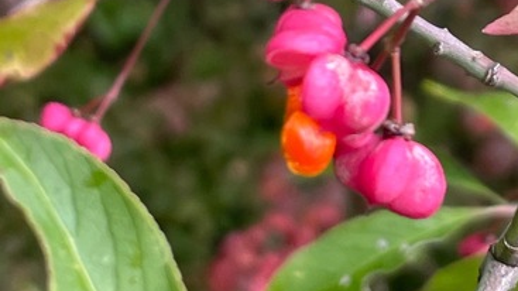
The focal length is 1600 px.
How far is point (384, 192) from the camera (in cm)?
19.1
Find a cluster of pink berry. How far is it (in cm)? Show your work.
Pixel: (347, 116)
Endpoints: (280, 17), (418, 218)
Size in the image = √((418 - 280)² + (218 - 17)²) = 244 px
Real size ≈ 2.9 cm
Distance from the camera = focal length × real size / size in the image = 1600 × 2.9 / 244 = 19.0 cm
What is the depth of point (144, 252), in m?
0.20
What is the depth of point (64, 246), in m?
0.20
